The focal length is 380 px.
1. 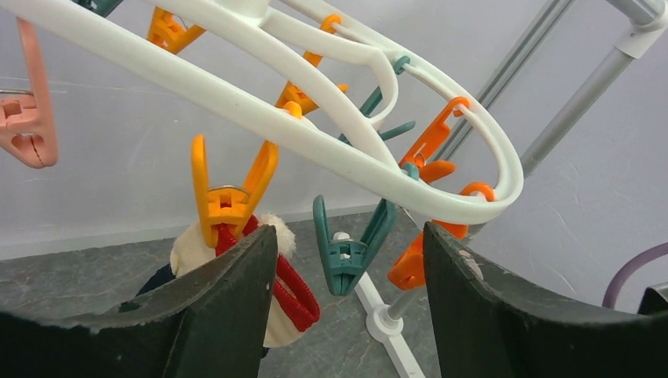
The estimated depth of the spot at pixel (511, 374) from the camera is 0.065 m.
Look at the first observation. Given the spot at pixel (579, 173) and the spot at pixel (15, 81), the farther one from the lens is the spot at pixel (579, 173).
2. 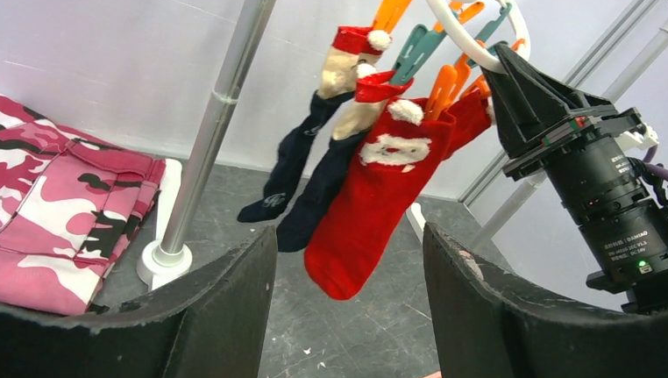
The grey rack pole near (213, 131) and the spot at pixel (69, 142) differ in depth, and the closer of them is the grey rack pole near (213, 131).
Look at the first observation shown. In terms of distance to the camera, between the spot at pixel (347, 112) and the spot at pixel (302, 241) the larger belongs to the spot at pixel (302, 241).
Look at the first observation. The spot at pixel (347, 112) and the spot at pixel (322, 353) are 0.503 m apart.
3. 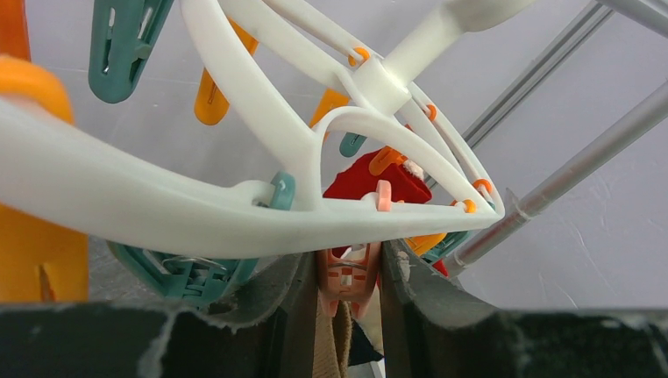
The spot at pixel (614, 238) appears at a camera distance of 0.574 m.
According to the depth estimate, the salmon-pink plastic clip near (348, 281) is 0.129 m from the camera.
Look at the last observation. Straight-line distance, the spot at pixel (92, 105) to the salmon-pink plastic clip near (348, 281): 0.418 m.
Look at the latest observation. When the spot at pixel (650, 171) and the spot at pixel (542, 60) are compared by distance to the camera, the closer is the spot at pixel (650, 171).
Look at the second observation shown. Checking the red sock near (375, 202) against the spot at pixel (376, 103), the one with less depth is the spot at pixel (376, 103).
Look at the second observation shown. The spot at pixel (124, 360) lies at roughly 0.053 m from the camera.
